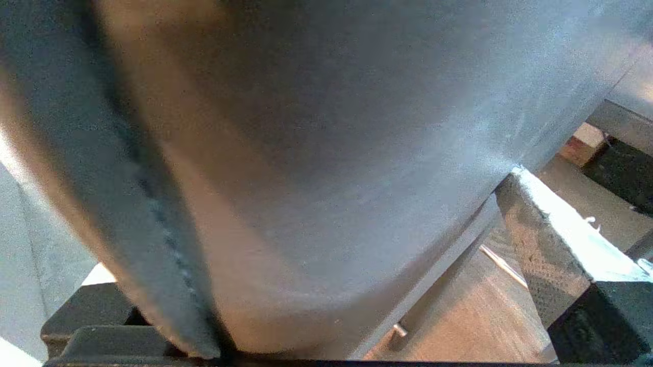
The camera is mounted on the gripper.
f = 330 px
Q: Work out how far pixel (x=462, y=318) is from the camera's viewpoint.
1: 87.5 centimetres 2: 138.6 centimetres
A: 1
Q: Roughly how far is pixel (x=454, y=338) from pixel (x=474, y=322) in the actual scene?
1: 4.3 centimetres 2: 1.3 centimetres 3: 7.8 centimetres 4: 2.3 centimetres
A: 3
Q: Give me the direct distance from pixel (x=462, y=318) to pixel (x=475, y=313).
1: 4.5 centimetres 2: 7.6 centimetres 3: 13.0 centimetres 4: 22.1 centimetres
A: 1
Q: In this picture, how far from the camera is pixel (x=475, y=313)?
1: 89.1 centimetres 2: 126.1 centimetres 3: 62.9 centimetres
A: 1
